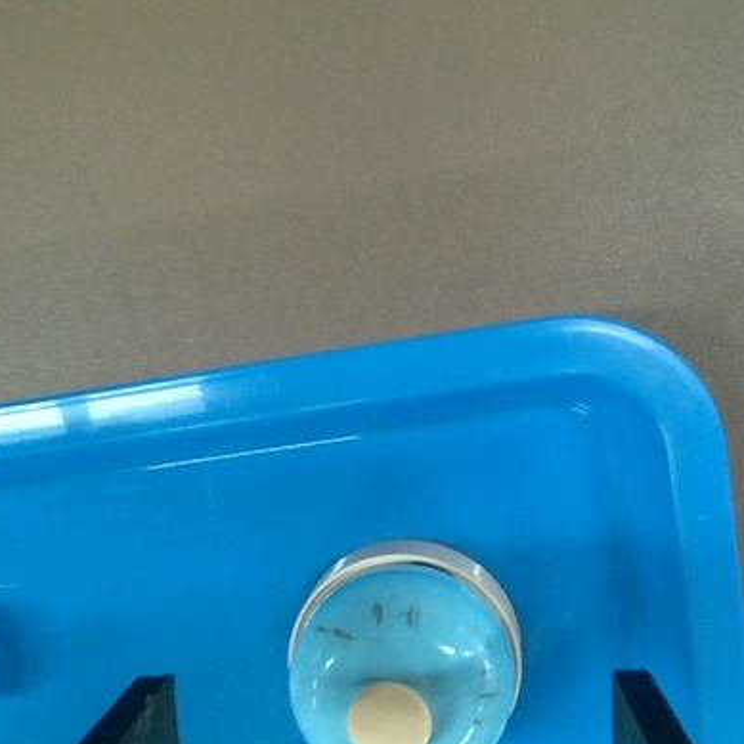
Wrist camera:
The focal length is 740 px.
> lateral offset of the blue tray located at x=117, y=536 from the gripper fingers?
Looks like 84 millimetres left.
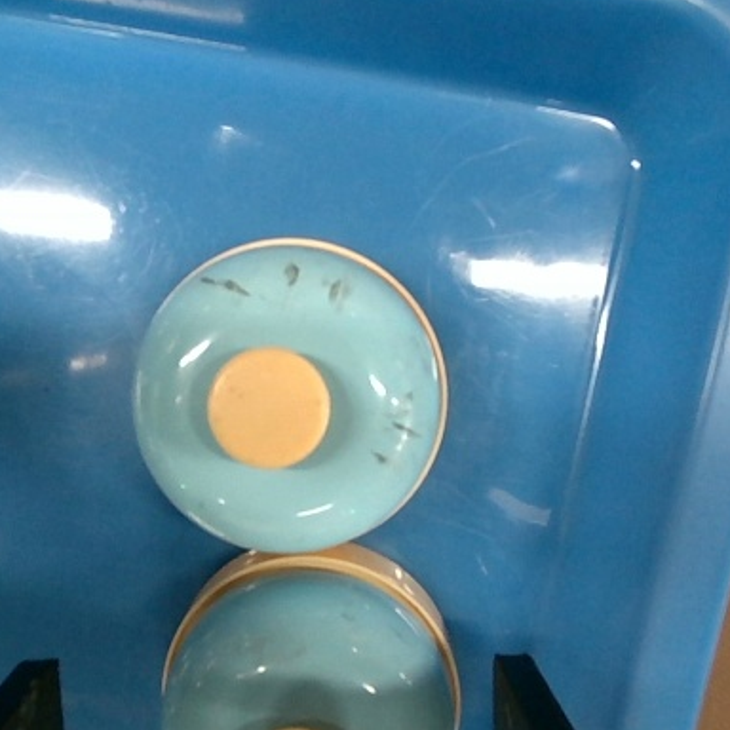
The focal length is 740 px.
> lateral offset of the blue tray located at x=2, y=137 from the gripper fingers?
Looks like 60 millimetres left.
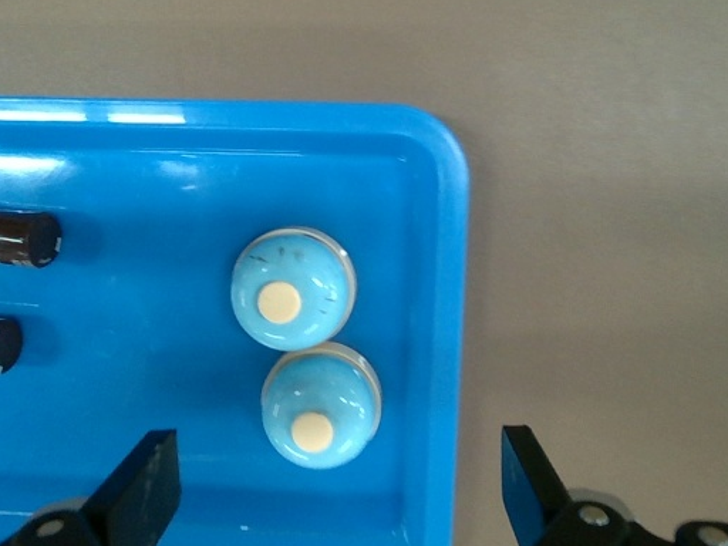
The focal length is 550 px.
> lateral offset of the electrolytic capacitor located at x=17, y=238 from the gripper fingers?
Looks like 169 millimetres left.
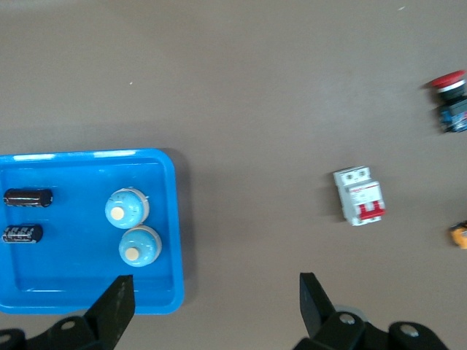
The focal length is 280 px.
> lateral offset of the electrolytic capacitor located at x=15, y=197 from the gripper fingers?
Looks like 333 millimetres left.
